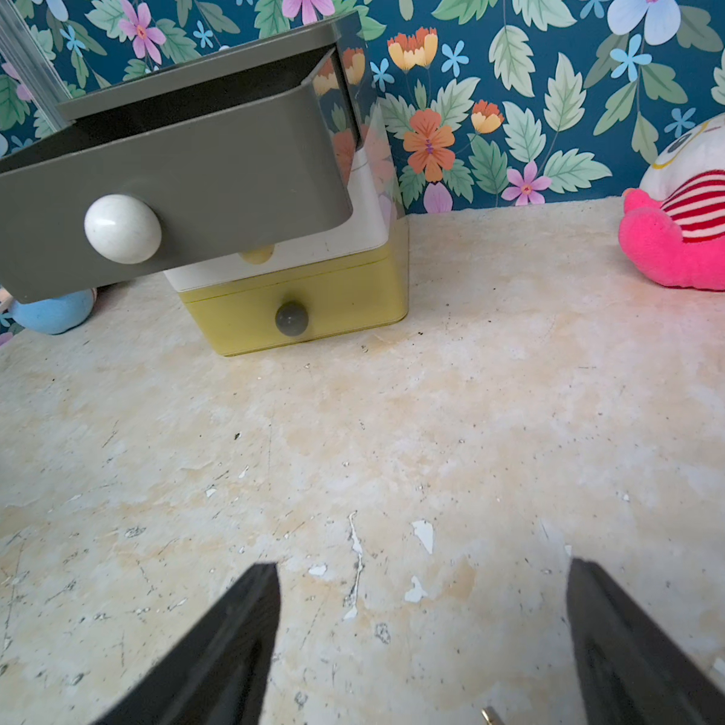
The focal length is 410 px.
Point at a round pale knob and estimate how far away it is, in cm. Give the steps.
Location: (121, 225)
Edges: (109, 259), (135, 199)
Size in the image = √((135 − 109)² + (259 − 199)²) = 65 px
Actual size ≈ 2.8 cm
Distance = focal length × actual size ÷ size in the image = 410 × 2.8 ÷ 65 = 17.7 cm
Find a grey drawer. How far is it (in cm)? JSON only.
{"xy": [209, 139], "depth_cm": 17.8}
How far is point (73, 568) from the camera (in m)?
0.268
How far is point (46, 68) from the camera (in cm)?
63.2
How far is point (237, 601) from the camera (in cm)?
7.7
